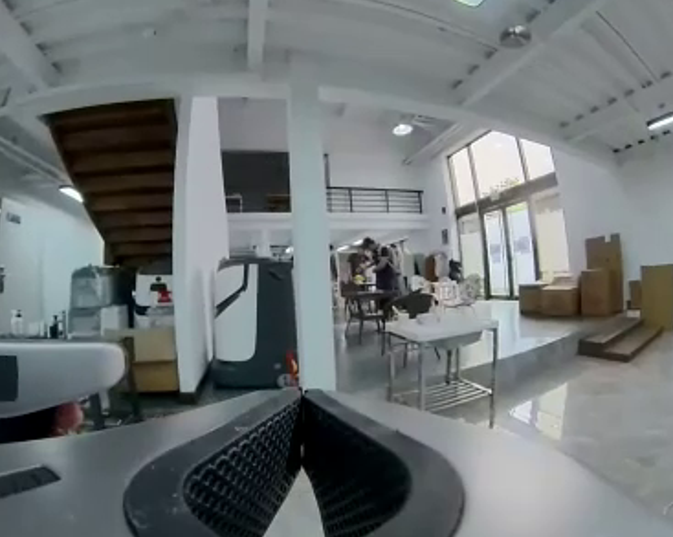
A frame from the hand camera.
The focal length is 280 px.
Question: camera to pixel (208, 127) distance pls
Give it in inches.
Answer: 98.7

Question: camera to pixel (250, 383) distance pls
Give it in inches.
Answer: 78.0

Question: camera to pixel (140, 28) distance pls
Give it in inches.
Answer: 46.0

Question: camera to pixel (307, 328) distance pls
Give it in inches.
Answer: 67.4

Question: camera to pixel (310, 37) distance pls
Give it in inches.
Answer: 63.2

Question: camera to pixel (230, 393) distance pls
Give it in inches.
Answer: 74.9

